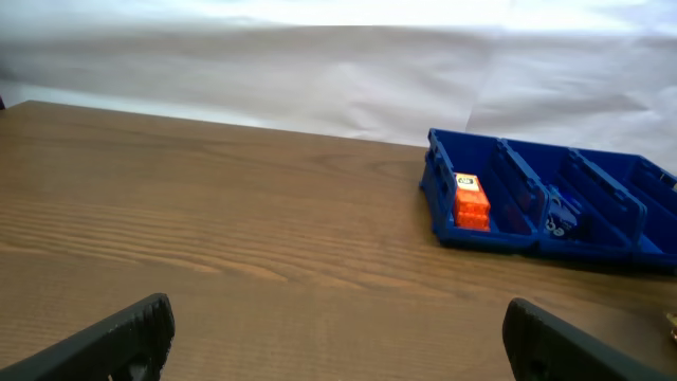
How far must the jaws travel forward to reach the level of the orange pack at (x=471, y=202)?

roughly 11.2in

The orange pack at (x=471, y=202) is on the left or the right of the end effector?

right

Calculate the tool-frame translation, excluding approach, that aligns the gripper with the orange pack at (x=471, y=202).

right by 5.6in, down by 4.5in

